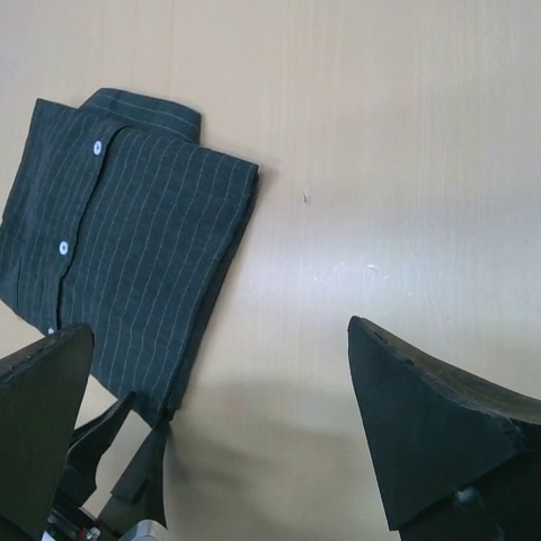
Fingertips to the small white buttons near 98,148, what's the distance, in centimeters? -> 26.4 cm.
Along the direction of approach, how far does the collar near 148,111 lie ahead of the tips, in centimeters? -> 26.2 cm.
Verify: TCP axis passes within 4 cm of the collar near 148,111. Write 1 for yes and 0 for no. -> 0
